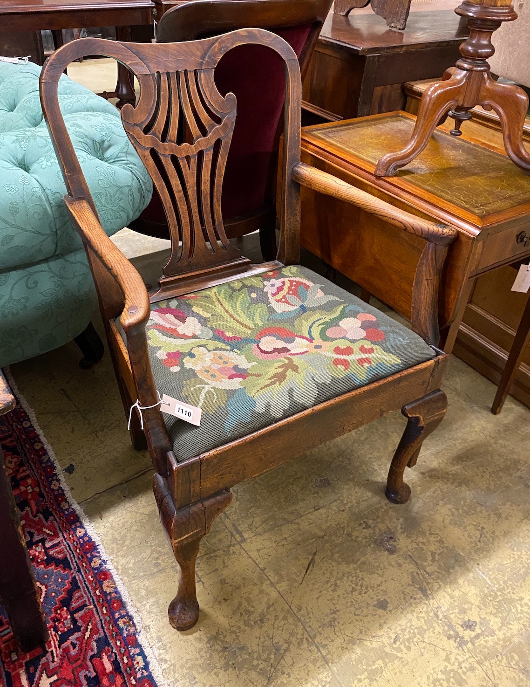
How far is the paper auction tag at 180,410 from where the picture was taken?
Looking through the camera, the paper auction tag at 180,410 is about 1.18 meters away.
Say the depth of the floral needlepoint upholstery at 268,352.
The floral needlepoint upholstery at 268,352 lies at roughly 1.31 meters from the camera.
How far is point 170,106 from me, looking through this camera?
The camera sees point 170,106 at a depth of 1.40 meters.
